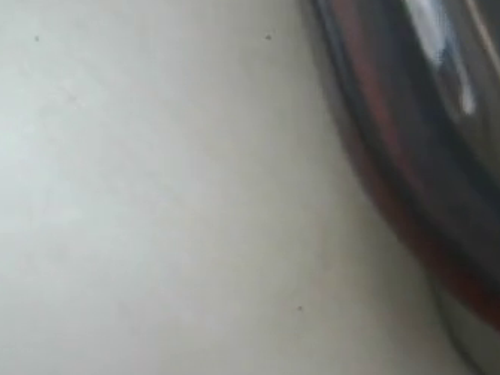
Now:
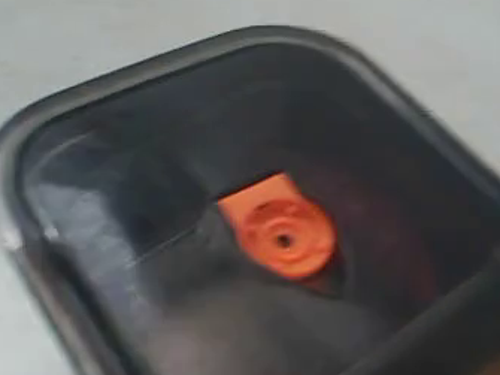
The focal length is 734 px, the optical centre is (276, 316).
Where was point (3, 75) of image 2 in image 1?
out of view
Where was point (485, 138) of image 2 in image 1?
out of view
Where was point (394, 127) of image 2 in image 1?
out of view
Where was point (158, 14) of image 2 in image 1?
out of view
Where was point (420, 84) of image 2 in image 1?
out of view
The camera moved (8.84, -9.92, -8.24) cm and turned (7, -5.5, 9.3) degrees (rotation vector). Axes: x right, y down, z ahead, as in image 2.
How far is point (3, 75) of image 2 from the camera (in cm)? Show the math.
Match in image 1: out of view, so can't triangulate
Depth ~ 38.0 cm
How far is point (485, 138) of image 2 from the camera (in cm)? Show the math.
Match in image 1: out of view, so can't triangulate
Depth ~ 35.5 cm
